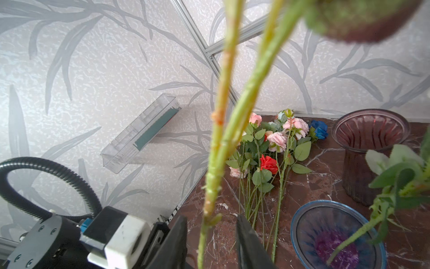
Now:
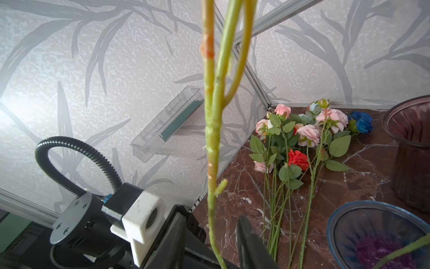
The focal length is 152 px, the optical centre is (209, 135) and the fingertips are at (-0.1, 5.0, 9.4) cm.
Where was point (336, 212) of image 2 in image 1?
[297, 212]
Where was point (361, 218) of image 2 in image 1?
[317, 216]
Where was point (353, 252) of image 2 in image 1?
[312, 247]
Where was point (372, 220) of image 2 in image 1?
[325, 217]
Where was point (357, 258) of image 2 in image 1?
[316, 252]
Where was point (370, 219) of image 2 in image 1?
[324, 216]
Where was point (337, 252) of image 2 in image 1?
[299, 248]
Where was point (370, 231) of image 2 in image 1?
[325, 226]
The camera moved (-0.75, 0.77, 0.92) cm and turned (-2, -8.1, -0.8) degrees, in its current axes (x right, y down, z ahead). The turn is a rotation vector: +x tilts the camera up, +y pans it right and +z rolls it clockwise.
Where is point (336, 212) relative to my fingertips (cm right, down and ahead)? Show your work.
In image 1: (297, 212)
Lens distortion: small, but non-square pixels can throw off triangulation
Depth ≈ 22.1 cm
Right of the camera ≈ 18.6 cm
Down from the camera ≈ 10.5 cm
From the fingertips = (right, down, depth) − fingertips = (18.6, 10.5, 22.1) − (-0.1, 5.0, 9.4) = (18.7, 5.5, 12.7) cm
Is that point where the fingertips would close? no
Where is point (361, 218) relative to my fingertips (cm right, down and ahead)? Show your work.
In image 1: (317, 216)
Lens distortion: small
Without the rotation = (317, 216) rotated by (2, 8.1, 0.8) degrees = (349, 220)
Disparity in x = 349 − 361 = -12 px
Pixels from centre = 349 − 209 = 140 px
Depth = (focal length × move right − pixels from centre × move ahead) ÷ disparity = (152 × (-0.75) − 140 × 0.92) ÷ (-12) = (-114 − 128.8) ÷ (-12) = -242.8 ÷ (-12) = 20.2 cm
Right of the camera ≈ 20.4 cm
Down from the camera ≈ 10.3 cm
From the fingertips = (right, down, depth) − fingertips = (20.4, 10.3, 20.2) − (-0.1, 5.0, 9.4) = (20.5, 5.3, 10.8) cm
Is that point where the fingertips would close? no
